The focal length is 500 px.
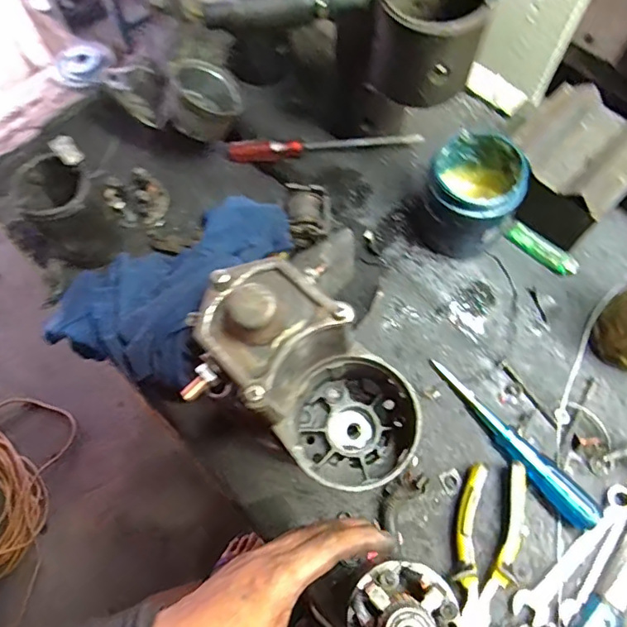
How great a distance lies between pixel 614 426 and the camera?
0.477m

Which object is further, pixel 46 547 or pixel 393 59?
pixel 46 547

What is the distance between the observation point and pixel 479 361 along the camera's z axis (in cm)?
51.4

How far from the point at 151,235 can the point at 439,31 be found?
387 mm

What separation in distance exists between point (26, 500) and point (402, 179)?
4.173 feet

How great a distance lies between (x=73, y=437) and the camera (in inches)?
53.49

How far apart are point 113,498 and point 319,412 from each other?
1202 millimetres

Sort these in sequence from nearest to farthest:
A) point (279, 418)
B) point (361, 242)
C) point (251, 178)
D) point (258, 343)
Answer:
1. point (258, 343)
2. point (279, 418)
3. point (361, 242)
4. point (251, 178)

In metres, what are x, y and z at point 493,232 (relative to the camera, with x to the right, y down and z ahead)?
(0.183, -0.082, 0.511)

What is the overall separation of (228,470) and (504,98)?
534 mm

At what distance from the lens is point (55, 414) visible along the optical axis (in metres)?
1.390

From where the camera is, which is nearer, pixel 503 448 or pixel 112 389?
pixel 503 448

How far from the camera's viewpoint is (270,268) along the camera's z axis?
27.6 cm

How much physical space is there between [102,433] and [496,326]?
3.870 ft

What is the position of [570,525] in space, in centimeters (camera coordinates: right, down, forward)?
(23.1, 19.1, 45.1)

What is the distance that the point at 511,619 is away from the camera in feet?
1.393

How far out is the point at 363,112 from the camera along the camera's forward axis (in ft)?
1.923

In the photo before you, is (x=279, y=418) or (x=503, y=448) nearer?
(x=279, y=418)

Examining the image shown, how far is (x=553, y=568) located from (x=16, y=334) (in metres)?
1.505

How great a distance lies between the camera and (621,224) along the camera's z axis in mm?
573

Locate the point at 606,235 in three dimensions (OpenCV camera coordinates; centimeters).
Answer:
(33.1, -8.8, 56.6)

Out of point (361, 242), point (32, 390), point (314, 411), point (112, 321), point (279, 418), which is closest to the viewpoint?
point (279, 418)

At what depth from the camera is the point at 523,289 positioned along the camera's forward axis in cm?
53.6
